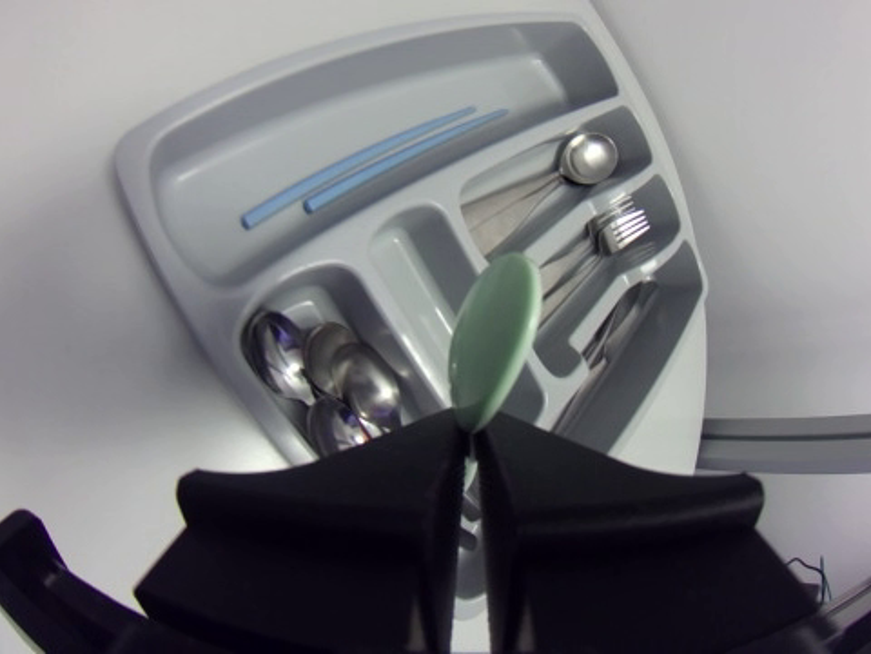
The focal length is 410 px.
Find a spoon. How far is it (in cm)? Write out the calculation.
Location: (367, 384)
Edge pixels: (347, 404), (391, 368)
Span in the image = sqrt((391 - 347)^2 + (404 - 368)^2) = 57 px
True span ≈ 2.7 cm
Depth = focal length * true span / span in the image = 410 * 2.7 / 57 = 19.4 cm
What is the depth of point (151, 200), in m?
0.118
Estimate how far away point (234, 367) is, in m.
0.133
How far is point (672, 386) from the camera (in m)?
0.406
